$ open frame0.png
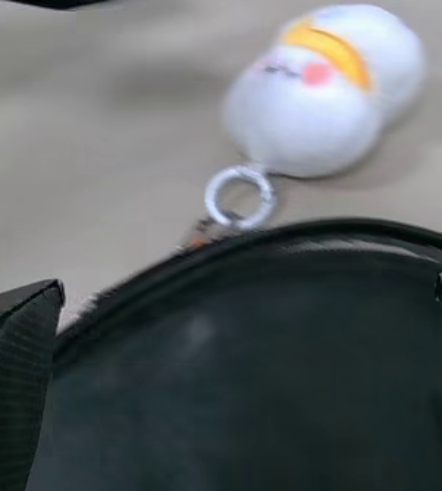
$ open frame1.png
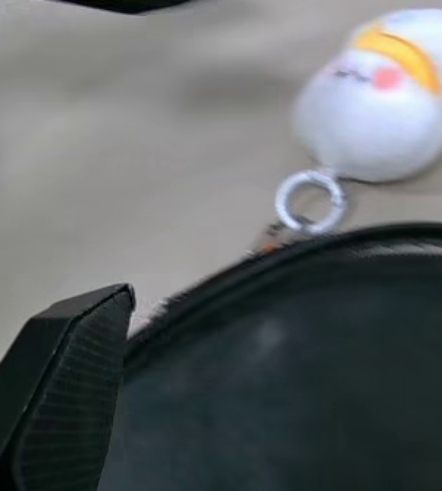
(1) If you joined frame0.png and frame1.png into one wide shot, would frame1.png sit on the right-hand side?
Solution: no
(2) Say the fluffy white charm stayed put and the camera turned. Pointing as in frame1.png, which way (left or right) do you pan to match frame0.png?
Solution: right
